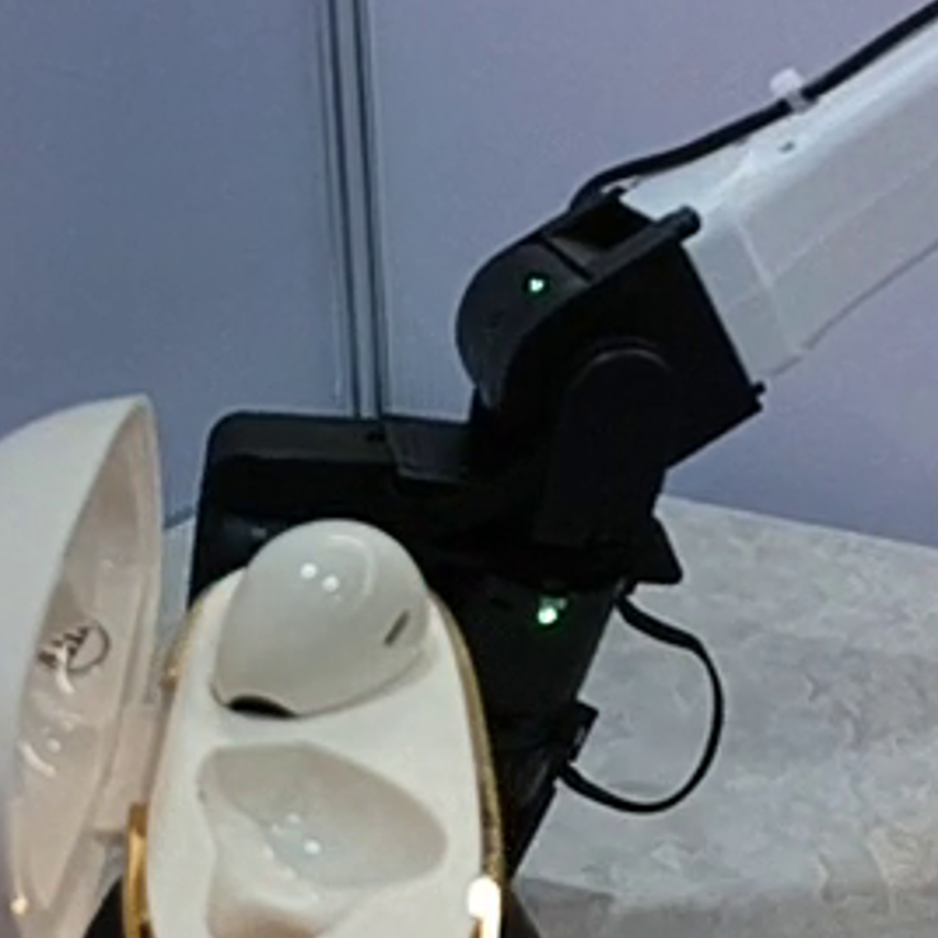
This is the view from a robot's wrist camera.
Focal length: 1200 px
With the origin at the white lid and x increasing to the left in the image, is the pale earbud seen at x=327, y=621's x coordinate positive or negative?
negative
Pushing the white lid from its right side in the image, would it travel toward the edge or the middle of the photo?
the edge
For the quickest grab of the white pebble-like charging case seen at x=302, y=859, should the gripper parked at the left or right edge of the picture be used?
left
